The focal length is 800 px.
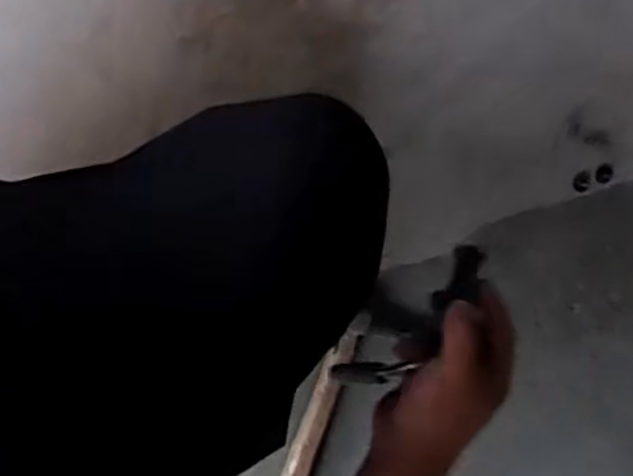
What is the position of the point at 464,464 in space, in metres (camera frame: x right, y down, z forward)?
(0.175, 0.266, 1.006)

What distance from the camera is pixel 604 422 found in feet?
3.250

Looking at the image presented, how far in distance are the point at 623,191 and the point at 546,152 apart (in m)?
0.099

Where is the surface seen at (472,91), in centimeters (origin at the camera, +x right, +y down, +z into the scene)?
(16.4, -15.7, 84.4)

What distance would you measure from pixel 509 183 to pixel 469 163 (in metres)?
0.060

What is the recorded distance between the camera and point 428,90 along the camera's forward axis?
33.12 inches

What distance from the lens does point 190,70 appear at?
32.47 inches

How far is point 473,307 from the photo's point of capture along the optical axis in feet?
2.065

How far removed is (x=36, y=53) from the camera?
0.786 meters

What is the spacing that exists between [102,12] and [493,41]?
42.0 cm

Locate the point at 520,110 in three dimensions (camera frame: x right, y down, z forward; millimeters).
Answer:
(223, -143, 884)

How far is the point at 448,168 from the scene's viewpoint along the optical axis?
867 millimetres

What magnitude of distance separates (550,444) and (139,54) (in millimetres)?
663

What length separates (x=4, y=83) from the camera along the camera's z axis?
0.783m

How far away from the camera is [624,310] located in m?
0.962

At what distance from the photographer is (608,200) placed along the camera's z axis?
927 mm
